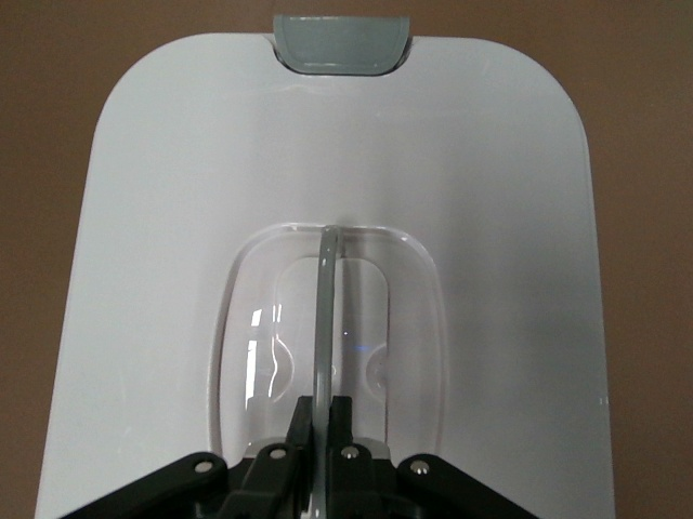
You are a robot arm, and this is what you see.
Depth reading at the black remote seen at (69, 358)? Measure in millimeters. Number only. not in view
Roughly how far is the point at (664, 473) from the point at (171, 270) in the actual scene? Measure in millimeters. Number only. 378
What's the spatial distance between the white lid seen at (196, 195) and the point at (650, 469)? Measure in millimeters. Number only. 376
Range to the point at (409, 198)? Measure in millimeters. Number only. 199
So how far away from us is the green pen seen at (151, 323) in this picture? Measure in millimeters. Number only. not in view
